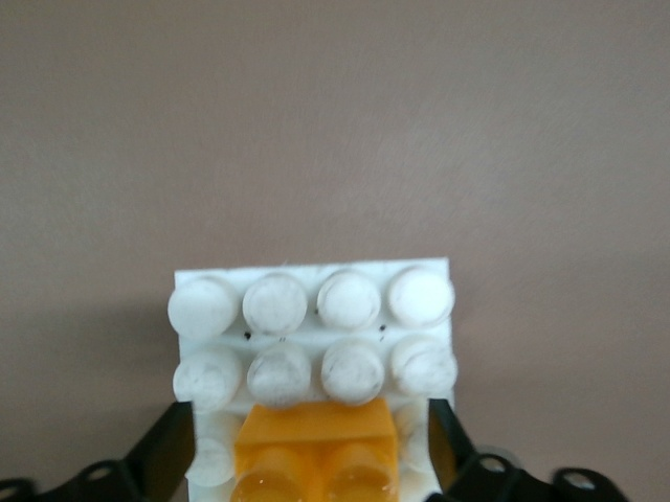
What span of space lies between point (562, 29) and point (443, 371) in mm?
170

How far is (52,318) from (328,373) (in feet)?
0.438

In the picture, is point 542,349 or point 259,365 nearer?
point 259,365

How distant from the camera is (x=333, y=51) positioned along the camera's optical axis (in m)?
0.189

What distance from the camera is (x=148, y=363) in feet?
0.628

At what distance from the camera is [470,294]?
0.194 m

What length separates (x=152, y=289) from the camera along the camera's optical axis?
0.190 meters

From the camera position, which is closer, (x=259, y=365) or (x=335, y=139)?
(x=259, y=365)

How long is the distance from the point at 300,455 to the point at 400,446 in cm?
4.4

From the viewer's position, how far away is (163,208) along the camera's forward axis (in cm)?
18.9

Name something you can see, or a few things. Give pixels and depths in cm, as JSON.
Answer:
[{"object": "yellow block", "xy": [314, 445], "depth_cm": 14.5}]

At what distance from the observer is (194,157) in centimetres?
18.9

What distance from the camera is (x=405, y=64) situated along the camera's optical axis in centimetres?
19.0

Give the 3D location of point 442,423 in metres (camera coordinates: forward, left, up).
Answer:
(0.129, -0.033, -0.054)

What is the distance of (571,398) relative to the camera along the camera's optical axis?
7.75 inches

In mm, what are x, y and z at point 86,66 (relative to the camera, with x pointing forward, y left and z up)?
(186, 117, 88)

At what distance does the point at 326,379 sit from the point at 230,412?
0.154 ft
